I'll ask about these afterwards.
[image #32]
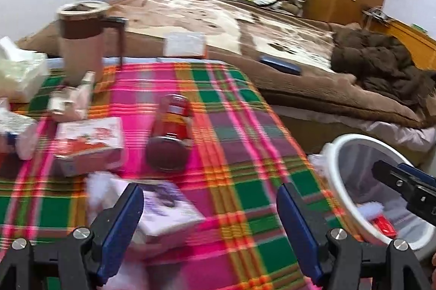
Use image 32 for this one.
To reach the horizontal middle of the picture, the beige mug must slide right.
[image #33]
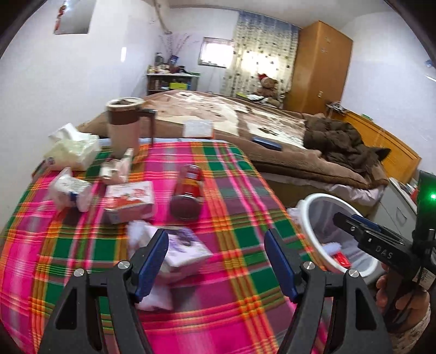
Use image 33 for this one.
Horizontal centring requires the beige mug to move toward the right.
